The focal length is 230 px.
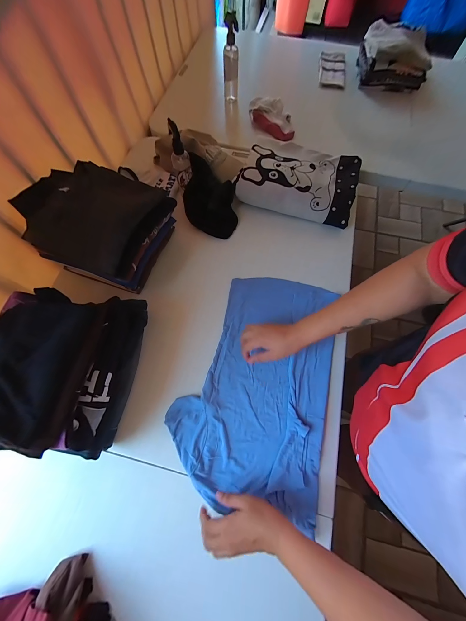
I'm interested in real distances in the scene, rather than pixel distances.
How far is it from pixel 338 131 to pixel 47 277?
1317 mm

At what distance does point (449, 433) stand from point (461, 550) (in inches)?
3.29

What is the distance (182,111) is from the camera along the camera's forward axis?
1124 mm

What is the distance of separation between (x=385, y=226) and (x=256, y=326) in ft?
5.137

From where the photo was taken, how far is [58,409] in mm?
340

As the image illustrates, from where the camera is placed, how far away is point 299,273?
70.1cm

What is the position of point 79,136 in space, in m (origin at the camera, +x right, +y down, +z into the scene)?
(-0.407, -0.463, 0.602)

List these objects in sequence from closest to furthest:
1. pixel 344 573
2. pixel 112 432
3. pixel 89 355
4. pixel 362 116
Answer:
pixel 344 573 < pixel 89 355 < pixel 112 432 < pixel 362 116

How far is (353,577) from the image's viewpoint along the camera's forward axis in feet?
0.925

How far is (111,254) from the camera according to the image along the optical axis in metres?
0.453

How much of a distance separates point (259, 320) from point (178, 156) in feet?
1.504

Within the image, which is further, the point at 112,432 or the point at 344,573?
the point at 112,432

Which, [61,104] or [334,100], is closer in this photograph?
[61,104]

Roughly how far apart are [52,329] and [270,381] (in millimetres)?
423

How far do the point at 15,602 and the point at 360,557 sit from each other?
1192mm

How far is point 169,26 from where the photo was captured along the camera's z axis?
85.5 cm

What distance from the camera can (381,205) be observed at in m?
1.584

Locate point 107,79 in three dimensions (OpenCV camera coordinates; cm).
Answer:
(-34.0, -62.6, 61.3)

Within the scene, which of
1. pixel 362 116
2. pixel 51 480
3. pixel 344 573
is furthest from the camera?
pixel 362 116

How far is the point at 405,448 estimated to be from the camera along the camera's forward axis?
0.772ft

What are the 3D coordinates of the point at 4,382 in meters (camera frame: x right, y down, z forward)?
(-0.318, 0.100, 0.314)

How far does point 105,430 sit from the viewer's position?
0.418 meters

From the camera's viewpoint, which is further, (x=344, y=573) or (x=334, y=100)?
(x=334, y=100)
